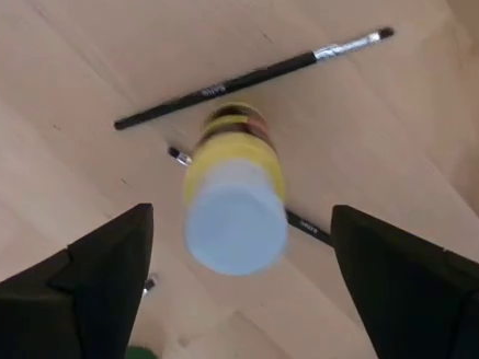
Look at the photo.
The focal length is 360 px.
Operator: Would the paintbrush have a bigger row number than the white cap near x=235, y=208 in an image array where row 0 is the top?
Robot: No.
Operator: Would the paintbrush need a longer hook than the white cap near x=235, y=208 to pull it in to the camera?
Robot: Yes.
